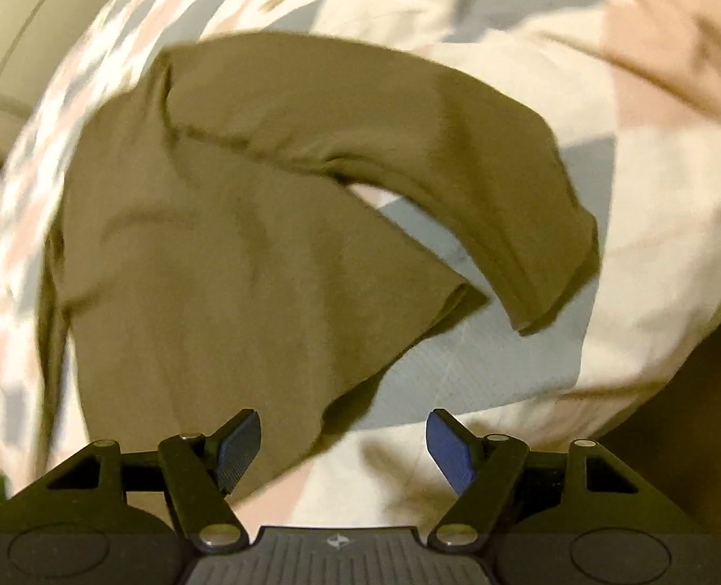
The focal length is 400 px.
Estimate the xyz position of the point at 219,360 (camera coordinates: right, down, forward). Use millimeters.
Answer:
(-100, 47, 266)

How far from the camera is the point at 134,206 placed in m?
0.371

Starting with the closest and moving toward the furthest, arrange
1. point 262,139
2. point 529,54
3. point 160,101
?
point 529,54
point 262,139
point 160,101

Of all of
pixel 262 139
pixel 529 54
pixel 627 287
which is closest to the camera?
pixel 627 287

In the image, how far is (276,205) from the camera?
266mm

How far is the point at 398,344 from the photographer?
0.211 metres

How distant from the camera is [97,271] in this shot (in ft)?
1.272

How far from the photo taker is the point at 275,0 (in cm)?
35.6

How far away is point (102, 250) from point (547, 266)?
44.5 centimetres

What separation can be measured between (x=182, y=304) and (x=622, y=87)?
35.6 centimetres

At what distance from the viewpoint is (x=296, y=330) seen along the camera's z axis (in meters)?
0.241

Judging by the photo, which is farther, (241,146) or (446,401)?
(241,146)

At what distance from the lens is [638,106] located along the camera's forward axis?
18.3 centimetres

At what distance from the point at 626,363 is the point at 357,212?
176mm

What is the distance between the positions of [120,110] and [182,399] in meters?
0.437

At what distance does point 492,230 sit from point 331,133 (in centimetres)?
12.1

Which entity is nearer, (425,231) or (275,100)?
(425,231)

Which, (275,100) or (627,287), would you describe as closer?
(627,287)

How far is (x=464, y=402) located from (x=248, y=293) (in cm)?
15.6

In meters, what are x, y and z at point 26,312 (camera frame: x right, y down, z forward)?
(-0.623, 0.021, 0.553)

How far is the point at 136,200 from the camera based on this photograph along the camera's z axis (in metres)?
0.372

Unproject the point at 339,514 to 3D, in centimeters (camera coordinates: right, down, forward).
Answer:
(-1.2, 13.3, 21.4)

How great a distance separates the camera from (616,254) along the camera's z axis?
0.180 meters
